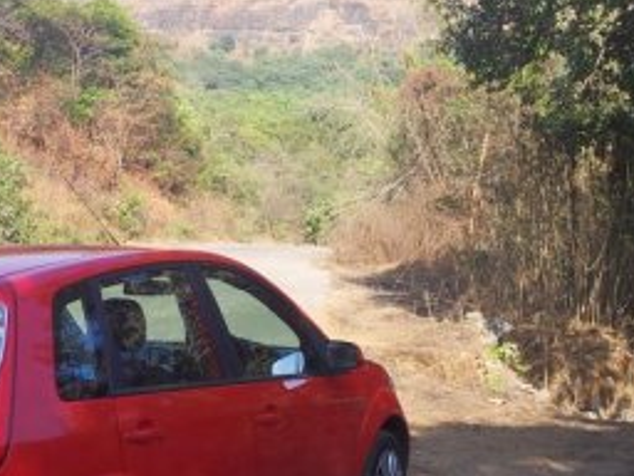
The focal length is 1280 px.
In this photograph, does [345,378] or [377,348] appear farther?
[377,348]

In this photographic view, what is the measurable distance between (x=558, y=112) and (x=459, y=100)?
547cm

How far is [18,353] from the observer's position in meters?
3.93

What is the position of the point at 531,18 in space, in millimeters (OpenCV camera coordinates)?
(2179, -2233, 13406)

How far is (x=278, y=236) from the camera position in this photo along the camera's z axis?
4227 centimetres

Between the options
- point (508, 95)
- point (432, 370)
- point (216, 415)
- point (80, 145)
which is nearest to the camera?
point (216, 415)

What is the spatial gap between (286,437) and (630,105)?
975cm

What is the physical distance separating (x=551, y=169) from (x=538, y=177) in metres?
0.17

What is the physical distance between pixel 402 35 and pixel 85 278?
23887 mm

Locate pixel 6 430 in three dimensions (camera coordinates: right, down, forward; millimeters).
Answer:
(-934, 576, 3770)

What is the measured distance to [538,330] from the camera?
13647mm

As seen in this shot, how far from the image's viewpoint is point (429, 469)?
27.0ft

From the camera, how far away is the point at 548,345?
13.4 m

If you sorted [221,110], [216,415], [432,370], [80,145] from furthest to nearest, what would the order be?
[221,110] → [80,145] → [432,370] → [216,415]

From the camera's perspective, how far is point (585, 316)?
527 inches

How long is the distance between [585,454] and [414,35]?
1789 centimetres

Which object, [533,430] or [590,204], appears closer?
[533,430]

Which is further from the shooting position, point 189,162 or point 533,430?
point 189,162

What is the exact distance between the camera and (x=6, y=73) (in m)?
38.6

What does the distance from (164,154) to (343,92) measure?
628 inches

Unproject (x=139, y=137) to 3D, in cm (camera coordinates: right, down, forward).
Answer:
(-576, -326, 4150)

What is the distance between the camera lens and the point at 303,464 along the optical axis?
17.8 feet

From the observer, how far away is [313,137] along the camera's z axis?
51.1 m
